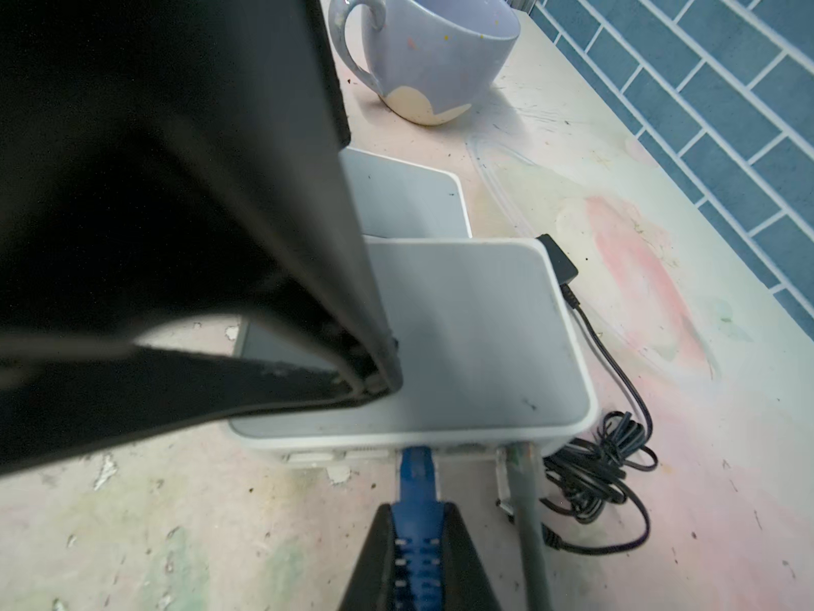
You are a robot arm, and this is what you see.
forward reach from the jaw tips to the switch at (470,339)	30 millimeters
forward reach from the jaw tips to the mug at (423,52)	223 millimeters
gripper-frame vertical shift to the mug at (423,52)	up 134 millimeters
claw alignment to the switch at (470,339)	right 19 millimeters; up 35 millimeters
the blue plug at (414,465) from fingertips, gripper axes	right 2 millimeters; up 15 millimeters; forward 3 millimeters
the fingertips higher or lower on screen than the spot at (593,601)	higher
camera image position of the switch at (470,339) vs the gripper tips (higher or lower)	higher
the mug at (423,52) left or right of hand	right
